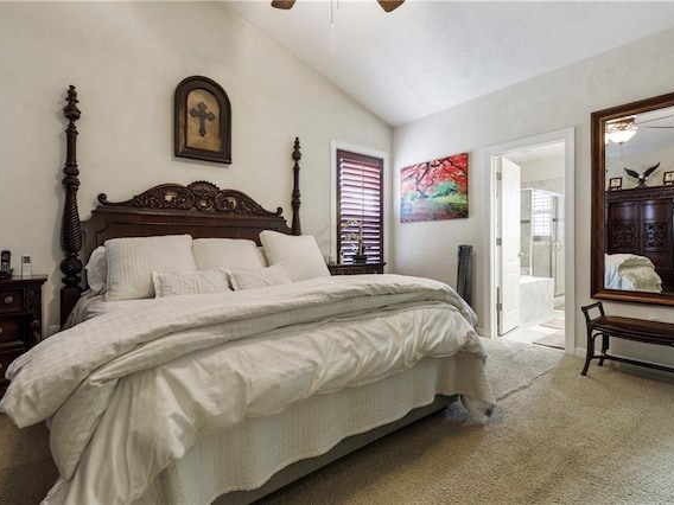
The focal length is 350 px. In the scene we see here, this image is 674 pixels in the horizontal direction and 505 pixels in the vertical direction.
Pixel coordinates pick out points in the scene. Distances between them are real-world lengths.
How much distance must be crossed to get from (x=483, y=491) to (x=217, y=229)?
292 centimetres

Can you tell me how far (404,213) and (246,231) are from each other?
2211 mm

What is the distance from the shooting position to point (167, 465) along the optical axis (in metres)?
1.06

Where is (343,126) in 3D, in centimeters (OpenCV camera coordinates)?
(8, -160, 446)

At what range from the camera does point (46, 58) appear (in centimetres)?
271

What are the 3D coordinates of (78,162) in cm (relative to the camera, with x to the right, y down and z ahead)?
(-207, -72, 284)

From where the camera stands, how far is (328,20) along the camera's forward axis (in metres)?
3.45

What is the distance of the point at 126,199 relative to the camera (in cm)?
306

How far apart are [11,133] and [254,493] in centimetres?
301

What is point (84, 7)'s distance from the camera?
2.87 meters

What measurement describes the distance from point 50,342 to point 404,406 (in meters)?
1.54

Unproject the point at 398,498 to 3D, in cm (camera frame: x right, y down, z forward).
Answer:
(25, 100, 144)

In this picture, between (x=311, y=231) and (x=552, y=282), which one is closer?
(x=311, y=231)

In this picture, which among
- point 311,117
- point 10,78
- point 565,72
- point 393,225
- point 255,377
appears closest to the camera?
point 255,377

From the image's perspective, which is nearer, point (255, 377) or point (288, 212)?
point (255, 377)

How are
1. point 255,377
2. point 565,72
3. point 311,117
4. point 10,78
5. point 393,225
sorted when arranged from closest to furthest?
point 255,377 → point 10,78 → point 565,72 → point 311,117 → point 393,225

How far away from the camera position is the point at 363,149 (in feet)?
15.2

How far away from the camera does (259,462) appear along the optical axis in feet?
4.27

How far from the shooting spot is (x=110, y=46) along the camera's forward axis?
298 cm

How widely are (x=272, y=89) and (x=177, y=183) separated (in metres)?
1.51

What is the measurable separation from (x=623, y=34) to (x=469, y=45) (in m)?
1.18

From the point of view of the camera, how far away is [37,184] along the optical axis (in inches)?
106
